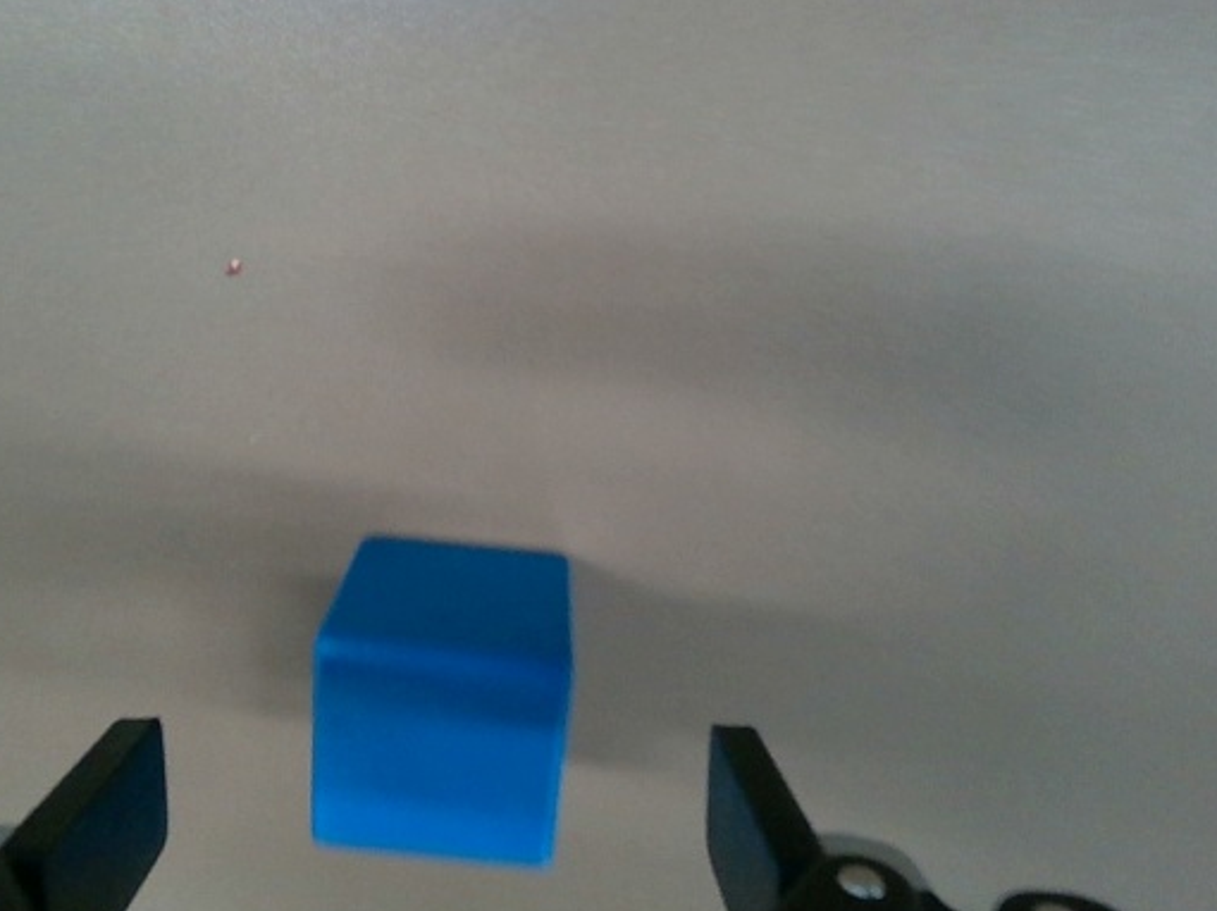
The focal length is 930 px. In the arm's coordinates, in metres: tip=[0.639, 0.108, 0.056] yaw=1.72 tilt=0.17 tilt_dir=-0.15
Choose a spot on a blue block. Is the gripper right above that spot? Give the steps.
Blue block: at (445, 699)
Spot straight below the gripper: (453, 705)
Offset right in the image: about -0.002 m
Offset up in the image: about 0.001 m
Image right, in the arm's axes = (cos(yaw), sin(yaw)) = (cos(1.72), sin(1.72)) = (-0.149, 0.989)
Image up, in the arm's axes = (-sin(yaw), cos(yaw)) = (-0.989, -0.149)
Move = offset right * image right + offset up * image up = -0.002 * (-0.149, 0.989) + 0.001 * (-0.989, -0.149) = (-0.001, -0.002) m
Goal = tip + move = (0.639, 0.108) + (-0.001, -0.002) = (0.638, 0.106) m
Length of the move = sqrt((-0.001)^2 + (-0.002)^2) = 0.002 m
Lined up (within 0.02 m)? 0.002 < 0.02, so yes
